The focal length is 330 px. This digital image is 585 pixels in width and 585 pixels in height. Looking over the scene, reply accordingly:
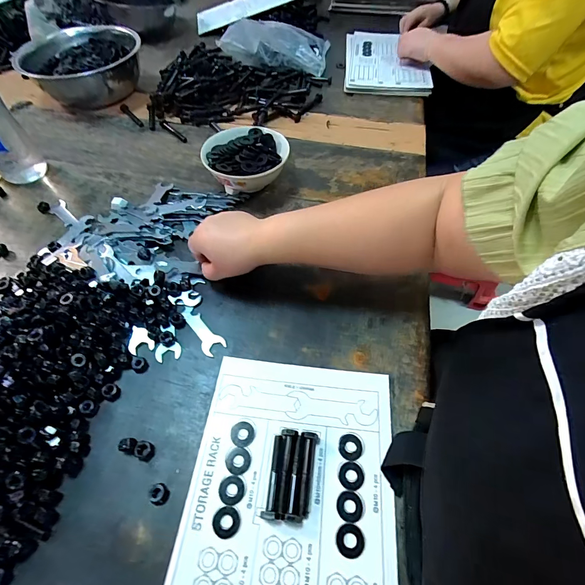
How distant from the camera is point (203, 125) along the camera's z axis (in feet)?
2.25

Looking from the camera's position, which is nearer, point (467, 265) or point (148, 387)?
point (467, 265)

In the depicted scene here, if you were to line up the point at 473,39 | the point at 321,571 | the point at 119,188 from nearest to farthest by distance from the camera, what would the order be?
1. the point at 321,571
2. the point at 119,188
3. the point at 473,39

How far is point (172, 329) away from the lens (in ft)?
1.35

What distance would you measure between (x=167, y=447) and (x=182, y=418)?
1.19 inches

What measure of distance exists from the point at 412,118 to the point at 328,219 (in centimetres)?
51.7

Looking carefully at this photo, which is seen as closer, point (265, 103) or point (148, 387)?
point (148, 387)

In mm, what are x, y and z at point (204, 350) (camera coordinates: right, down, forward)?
(-106, 70, 399)

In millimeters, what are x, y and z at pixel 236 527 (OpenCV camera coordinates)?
(-50, 211, 295)

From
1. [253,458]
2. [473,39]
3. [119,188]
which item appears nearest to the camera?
[253,458]

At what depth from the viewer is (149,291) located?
1.354ft

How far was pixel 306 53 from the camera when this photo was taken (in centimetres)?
82.7

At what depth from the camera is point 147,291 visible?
0.41 m

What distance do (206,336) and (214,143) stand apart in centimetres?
33.4

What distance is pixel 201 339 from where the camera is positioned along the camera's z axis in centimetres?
40.8

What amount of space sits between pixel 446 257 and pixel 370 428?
19.3 centimetres

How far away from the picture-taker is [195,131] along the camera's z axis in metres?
0.68

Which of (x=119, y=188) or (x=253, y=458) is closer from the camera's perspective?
(x=253, y=458)

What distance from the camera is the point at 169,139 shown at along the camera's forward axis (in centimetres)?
65.1

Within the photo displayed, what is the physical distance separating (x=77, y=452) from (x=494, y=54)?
91.8 centimetres

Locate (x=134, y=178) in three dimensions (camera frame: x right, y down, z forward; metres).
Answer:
(-0.281, -0.202, 0.584)

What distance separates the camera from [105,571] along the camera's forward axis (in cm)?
28.3

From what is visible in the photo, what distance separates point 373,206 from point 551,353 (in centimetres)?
21.7
